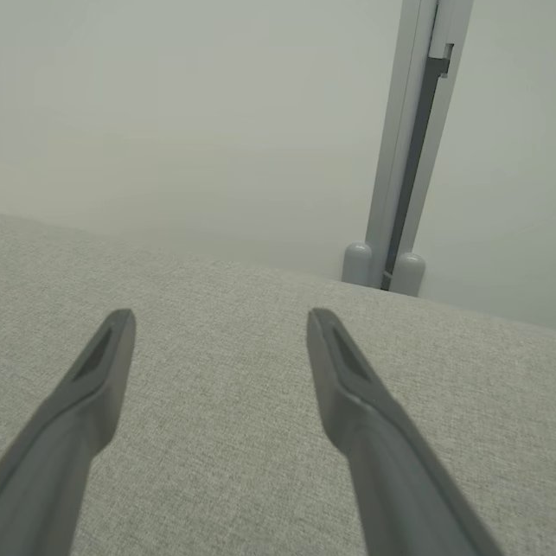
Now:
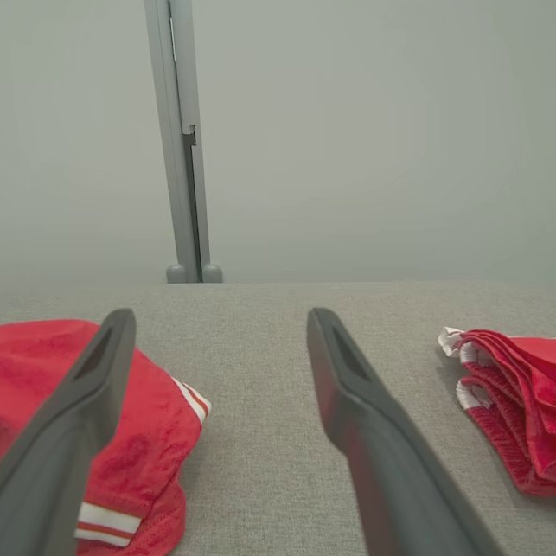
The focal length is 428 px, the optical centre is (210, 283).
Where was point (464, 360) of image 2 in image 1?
out of view
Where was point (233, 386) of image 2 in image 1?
out of view
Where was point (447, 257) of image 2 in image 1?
out of view
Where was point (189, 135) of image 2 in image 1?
[440, 60]
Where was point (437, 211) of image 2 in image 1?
out of view
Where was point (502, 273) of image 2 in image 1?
out of view
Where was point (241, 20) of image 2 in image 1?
out of view
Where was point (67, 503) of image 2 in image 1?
on the gripper
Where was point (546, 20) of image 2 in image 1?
out of view
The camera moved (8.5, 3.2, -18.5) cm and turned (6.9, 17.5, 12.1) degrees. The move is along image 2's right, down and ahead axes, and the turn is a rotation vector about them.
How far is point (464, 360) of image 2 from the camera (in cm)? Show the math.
Same point in image 1: out of view, so can't triangulate
Depth ≈ 30.5 cm
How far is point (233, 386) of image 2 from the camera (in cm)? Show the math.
Same point in image 1: out of view, so can't triangulate
Depth ≈ 34.0 cm
